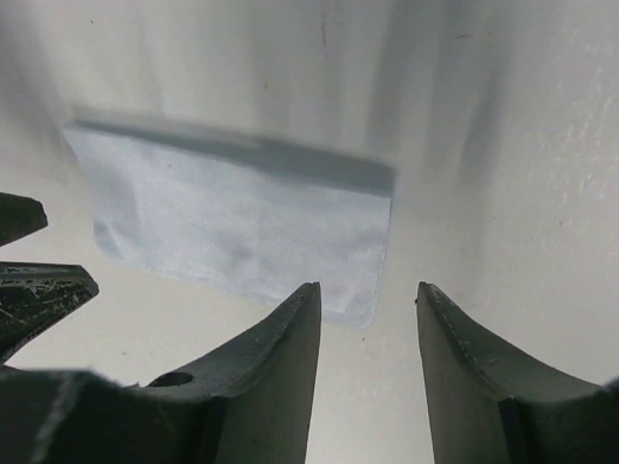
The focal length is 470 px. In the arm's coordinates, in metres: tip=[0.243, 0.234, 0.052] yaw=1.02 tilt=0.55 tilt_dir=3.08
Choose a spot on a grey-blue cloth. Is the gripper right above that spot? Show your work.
Grey-blue cloth: at (254, 221)
Where the gripper would land: (395, 248)
Gap right in the picture ≈ -0.059 m
Gap up in the picture ≈ 0.007 m
Picture right, in the arm's axes = (cos(yaw), sin(yaw)) = (cos(1.02), sin(1.02)) = (0.523, 0.852)
Picture up, in the arm's axes = (-sin(yaw), cos(yaw)) = (-0.852, 0.523)
Move = gap right × picture right + gap up × picture up = -0.059 × (0.523, 0.852) + 0.007 × (-0.852, 0.523) = (-0.037, -0.047) m
Goal = tip + move = (0.243, 0.234) + (-0.037, -0.047) = (0.206, 0.187) m
Length of the move = √((-0.037)² + (-0.047)²) = 0.060 m
Lined up (within 0.02 m)? 0.060 ≥ 0.02, so no
